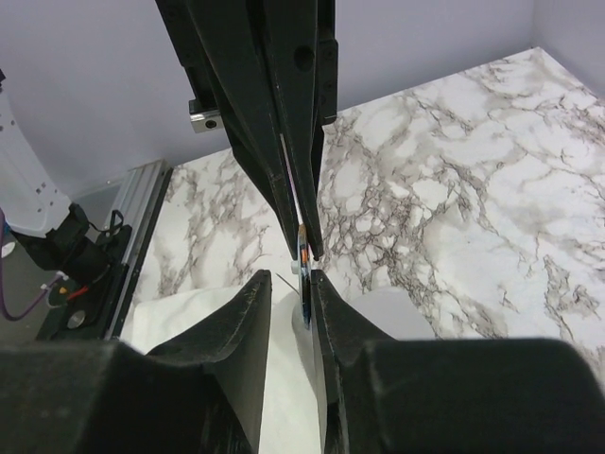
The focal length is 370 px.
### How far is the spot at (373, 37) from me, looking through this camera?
around 632mm

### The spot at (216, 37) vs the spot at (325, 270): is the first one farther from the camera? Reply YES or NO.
NO

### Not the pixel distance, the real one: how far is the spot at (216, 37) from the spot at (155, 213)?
around 605mm

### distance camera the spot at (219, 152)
around 744mm

